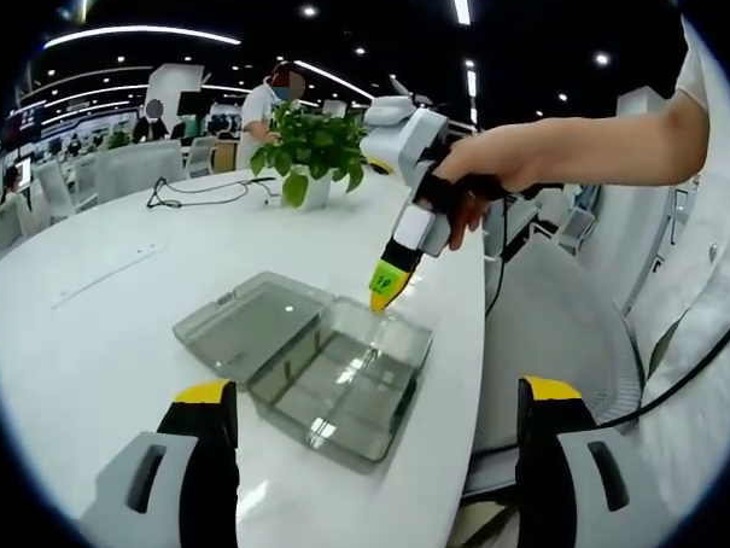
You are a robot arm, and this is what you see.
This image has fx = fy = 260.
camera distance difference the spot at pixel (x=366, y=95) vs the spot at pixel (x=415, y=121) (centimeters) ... 437.7
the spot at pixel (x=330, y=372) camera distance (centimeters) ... 24.8
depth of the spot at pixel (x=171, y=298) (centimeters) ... 27.9
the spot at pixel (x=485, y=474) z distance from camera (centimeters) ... 15.1
